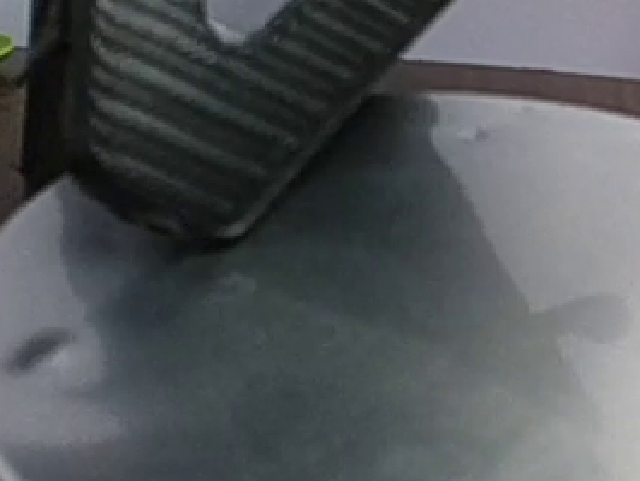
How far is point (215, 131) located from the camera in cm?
6.2

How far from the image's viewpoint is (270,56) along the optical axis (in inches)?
2.47

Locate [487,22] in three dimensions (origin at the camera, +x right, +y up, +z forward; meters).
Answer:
(0.122, 0.163, 0.580)

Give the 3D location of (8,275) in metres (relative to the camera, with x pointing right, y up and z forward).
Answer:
(-0.027, -0.003, 0.068)

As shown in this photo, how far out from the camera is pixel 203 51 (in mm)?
60

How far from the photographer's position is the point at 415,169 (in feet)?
0.26

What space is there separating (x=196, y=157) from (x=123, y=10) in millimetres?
13

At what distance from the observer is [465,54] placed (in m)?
0.59

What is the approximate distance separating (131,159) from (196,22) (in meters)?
0.01

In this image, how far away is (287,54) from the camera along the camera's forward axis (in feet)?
0.21

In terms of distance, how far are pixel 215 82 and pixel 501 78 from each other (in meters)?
0.48

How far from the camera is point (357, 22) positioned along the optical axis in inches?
2.63

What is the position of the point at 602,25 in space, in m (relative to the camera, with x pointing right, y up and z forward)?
(0.212, 0.165, 0.572)

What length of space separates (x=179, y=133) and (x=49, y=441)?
0.02 m

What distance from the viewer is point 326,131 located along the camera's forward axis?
0.218ft

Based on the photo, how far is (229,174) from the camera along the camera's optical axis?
0.204 feet
